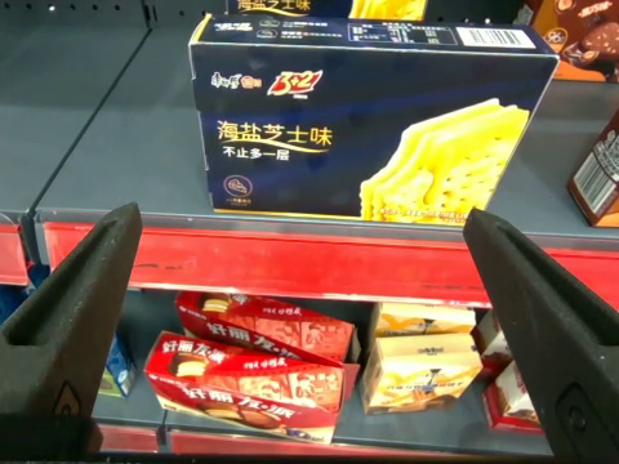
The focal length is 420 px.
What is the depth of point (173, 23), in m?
0.433
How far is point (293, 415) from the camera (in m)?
0.487
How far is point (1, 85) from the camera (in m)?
0.354
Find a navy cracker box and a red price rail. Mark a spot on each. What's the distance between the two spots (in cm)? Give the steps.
Navy cracker box: at (365, 114), depth: about 19.5 cm
Red price rail: at (271, 255), depth: about 24.6 cm
Gap across the image: about 8.2 cm
Depth gap = 24.6 - 19.5 = 5.1 cm
Straight-line distance = sqrt(gap across the image^2 + depth gap^2) = sqrt(8.2^2 + 5.1^2) = 9.7 cm
